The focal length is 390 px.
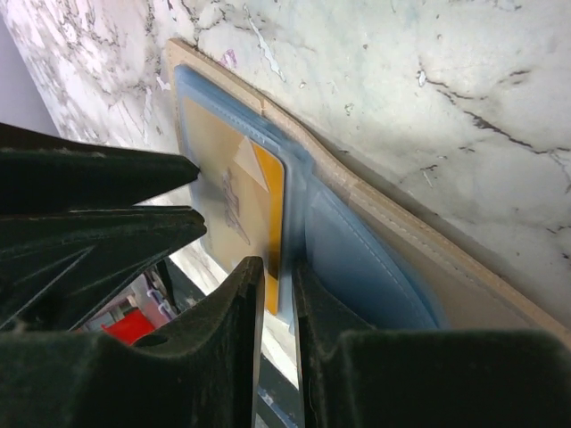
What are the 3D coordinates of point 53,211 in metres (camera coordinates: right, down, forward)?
(-0.088, -0.001, 0.148)

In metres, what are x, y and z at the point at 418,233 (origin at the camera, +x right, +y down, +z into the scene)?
(0.032, 0.005, 0.093)

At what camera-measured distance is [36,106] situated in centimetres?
59.0

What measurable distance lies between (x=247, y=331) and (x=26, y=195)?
3.81 inches

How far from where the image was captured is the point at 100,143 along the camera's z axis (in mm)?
363

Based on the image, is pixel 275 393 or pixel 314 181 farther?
pixel 275 393

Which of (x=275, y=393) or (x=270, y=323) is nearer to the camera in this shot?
(x=270, y=323)

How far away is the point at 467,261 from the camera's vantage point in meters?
0.085

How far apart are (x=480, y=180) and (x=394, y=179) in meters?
0.022

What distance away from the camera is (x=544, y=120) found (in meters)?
0.061

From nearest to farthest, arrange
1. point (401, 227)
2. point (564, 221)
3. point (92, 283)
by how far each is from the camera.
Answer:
point (564, 221)
point (401, 227)
point (92, 283)

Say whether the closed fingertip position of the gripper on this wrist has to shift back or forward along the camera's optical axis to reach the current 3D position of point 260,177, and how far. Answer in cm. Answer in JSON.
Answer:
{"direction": "back", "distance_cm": 1.9}

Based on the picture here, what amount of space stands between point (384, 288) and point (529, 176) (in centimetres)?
5.2

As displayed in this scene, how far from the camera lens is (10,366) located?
32mm

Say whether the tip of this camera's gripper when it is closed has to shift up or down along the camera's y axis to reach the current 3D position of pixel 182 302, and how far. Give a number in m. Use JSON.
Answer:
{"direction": "down", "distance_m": 0.073}

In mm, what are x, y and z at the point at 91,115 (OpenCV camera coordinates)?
(-170, -86, 341)

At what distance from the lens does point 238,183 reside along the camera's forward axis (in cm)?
14.4

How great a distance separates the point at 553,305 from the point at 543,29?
5.1 centimetres

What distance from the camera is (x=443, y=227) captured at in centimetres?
8.8

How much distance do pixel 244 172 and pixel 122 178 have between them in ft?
0.153

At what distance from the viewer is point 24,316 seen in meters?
0.141

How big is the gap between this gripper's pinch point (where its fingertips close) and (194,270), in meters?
0.169

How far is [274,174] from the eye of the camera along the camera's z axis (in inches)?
4.83

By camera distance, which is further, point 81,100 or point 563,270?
point 81,100

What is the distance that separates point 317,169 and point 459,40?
53 millimetres

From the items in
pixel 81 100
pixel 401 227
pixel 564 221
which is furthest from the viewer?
pixel 81 100

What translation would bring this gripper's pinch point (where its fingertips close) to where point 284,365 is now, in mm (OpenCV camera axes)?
(2, 72, 84)
